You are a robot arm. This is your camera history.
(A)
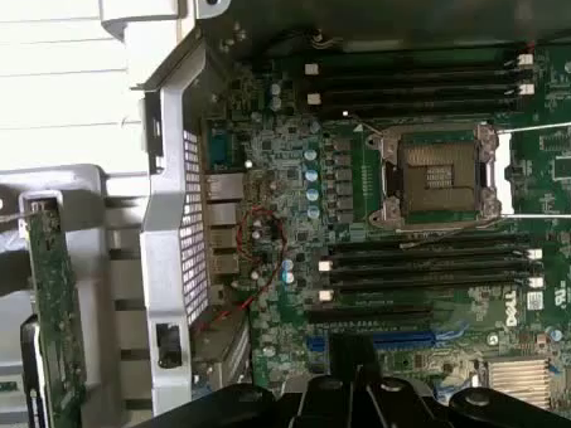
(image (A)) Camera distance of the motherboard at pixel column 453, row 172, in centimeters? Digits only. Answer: 34.9
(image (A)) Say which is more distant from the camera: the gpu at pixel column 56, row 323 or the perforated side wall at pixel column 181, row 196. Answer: gpu
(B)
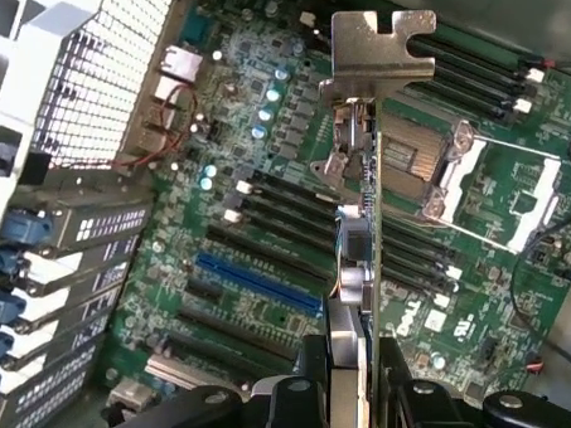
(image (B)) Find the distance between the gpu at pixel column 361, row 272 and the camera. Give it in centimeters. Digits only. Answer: 14.8
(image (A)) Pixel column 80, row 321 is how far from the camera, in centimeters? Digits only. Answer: 36.6
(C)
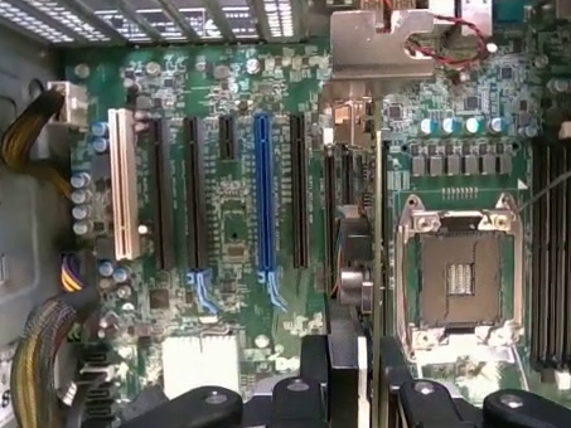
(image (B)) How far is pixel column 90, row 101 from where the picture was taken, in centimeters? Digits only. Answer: 25.6
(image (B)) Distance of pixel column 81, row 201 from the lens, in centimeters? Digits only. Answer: 25.7
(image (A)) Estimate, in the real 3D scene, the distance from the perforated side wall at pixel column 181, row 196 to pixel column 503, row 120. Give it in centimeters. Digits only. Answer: 24.4
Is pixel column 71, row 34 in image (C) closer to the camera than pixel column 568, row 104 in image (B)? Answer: Yep.
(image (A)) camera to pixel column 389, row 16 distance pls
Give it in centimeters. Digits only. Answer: 28.3
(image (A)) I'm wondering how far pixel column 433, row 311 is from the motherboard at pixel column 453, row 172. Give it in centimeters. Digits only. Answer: 10.1
